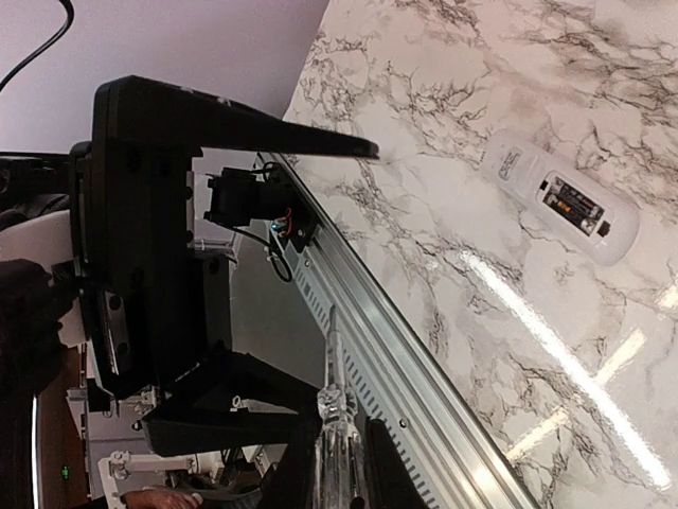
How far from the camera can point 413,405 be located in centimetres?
35.5

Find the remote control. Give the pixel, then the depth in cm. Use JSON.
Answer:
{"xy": [530, 171], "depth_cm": 23.8}

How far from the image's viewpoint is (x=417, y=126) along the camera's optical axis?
1.209 feet

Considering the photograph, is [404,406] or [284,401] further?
[404,406]

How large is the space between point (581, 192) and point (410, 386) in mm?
254

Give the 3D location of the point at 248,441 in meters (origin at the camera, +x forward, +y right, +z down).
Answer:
(0.116, -0.029, 0.067)

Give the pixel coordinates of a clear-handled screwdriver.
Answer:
[337,425]

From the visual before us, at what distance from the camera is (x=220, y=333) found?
0.538 feet

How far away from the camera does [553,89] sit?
0.235 metres

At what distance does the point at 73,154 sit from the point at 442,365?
33.1 centimetres

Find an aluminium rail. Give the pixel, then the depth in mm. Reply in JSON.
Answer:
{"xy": [424, 393], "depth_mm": 344}

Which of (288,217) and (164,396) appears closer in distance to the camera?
(164,396)

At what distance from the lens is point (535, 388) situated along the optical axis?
0.798 ft

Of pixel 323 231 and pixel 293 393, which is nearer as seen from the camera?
pixel 293 393

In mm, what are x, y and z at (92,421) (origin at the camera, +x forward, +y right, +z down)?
(2554, -2137, 1519)

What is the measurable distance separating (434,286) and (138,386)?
0.281m

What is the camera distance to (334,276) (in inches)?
19.35

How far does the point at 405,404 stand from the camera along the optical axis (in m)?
0.361

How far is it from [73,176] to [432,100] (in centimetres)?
34.2

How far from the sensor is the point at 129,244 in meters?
0.109
